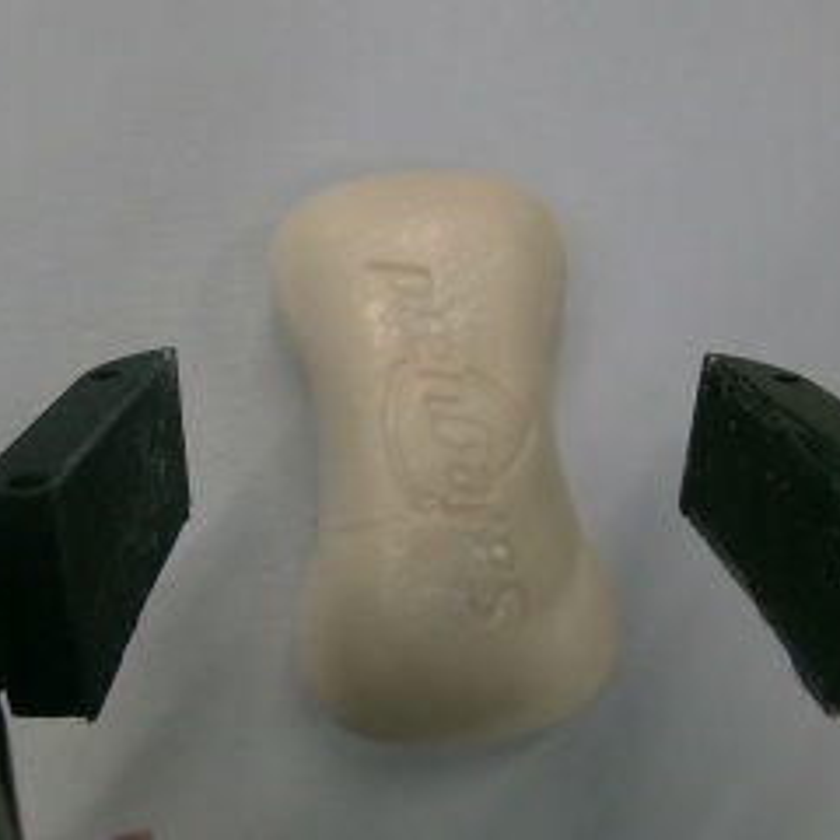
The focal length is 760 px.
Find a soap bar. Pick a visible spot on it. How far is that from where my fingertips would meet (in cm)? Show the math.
Where the fingertips would meet: at (422, 387), depth ≈ 10.8 cm
Soap bar: at (456, 621), depth ≈ 11.2 cm
Ahead = object depth - fingertip depth = 11.2 - 10.8 = 0.4 cm
Right of the fingertips ≈ 0.5 cm
Down from the fingertips ≈ 3.4 cm
Total distance = sqrt(ahead^2 + right^2 + down^2) = sqrt(0.4^2 + 0.5^2 + 3.4^2) = 3.5 cm
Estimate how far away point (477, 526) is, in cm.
11.4
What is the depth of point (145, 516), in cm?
9.3
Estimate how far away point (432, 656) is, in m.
0.112
